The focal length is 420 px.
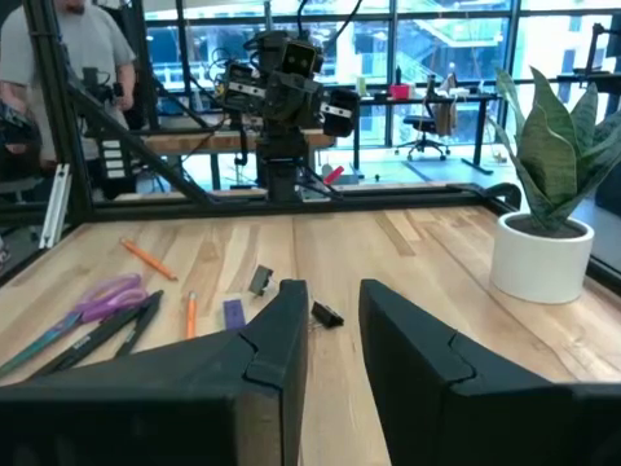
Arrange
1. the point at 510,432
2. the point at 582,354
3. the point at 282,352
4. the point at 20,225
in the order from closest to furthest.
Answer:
1. the point at 510,432
2. the point at 282,352
3. the point at 582,354
4. the point at 20,225

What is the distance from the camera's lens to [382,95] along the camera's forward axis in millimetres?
4212

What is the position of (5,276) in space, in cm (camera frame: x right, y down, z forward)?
(-40.2, 5.7, 54.1)

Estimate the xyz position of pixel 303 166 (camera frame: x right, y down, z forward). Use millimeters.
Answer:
(-13, -119, 754)

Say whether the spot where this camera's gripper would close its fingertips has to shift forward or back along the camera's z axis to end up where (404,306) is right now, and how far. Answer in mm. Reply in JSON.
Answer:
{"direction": "back", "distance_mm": 20}

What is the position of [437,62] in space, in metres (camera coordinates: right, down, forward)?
(1.300, -1.738, 4.322)

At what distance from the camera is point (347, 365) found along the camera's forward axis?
36.6 cm

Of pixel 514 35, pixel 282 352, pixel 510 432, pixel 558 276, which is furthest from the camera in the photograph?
pixel 514 35

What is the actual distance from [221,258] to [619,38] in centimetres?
411.3

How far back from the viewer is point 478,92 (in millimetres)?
4287

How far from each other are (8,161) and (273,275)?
59.4 cm

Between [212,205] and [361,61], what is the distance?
402.4 centimetres

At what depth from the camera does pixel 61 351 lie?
0.39 m

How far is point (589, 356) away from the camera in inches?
14.52

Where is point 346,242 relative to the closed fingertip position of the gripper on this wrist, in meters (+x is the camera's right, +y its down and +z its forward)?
(0.044, -0.004, 0.514)

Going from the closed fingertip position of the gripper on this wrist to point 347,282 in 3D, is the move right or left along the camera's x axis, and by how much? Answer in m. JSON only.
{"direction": "right", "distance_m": 0.036}

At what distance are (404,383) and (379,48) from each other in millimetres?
4685

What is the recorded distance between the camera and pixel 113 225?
0.72m

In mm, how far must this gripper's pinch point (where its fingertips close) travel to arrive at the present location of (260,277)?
376

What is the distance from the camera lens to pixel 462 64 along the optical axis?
4.31m

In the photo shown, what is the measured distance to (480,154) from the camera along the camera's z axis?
455.3cm

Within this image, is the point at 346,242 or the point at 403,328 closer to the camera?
the point at 403,328

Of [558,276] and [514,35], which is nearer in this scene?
[558,276]

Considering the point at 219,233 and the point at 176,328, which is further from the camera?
the point at 219,233

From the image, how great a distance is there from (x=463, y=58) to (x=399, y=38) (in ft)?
2.27

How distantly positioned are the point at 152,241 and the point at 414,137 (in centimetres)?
444.6

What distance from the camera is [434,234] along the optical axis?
64.3 centimetres
